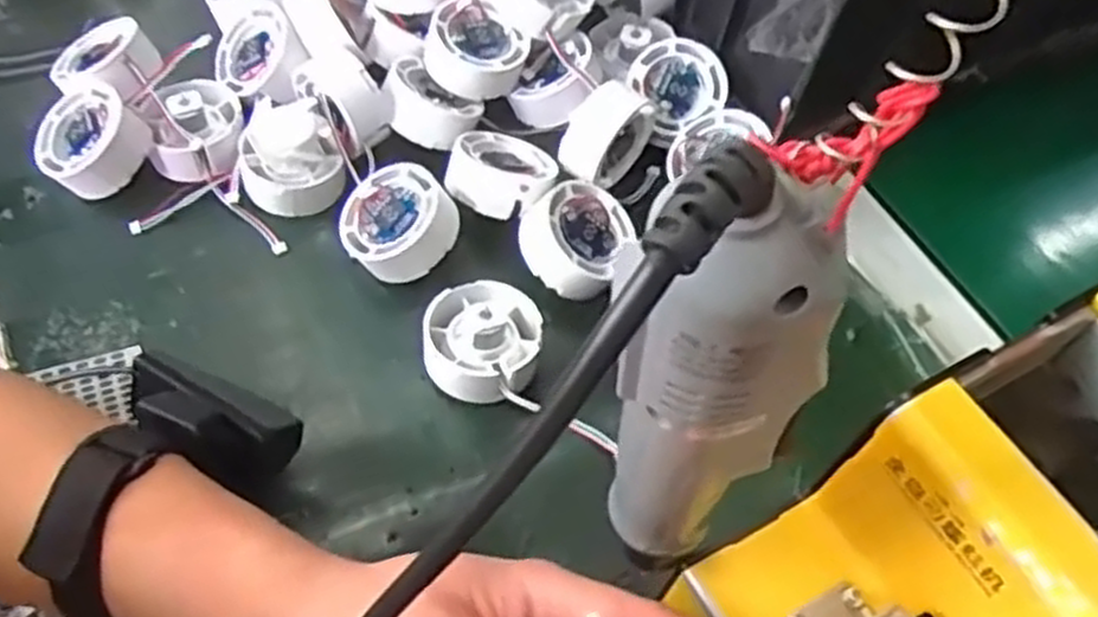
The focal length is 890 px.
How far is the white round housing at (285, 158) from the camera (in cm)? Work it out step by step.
Opposite edges: (299, 99), (299, 217)
True span ≈ 6.2 cm
Span in pixels = 217 − 99 = 118 px
Depth = focal length × true span / span in pixels = 890 × 6.2 / 118 = 46.8 cm
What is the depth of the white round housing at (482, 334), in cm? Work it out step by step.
Opposite edges: (482, 279), (482, 405)
True span ≈ 5.9 cm
Span in pixels = 405 − 279 = 126 px
Depth = focal length × true span / span in pixels = 890 × 5.9 / 126 = 41.7 cm
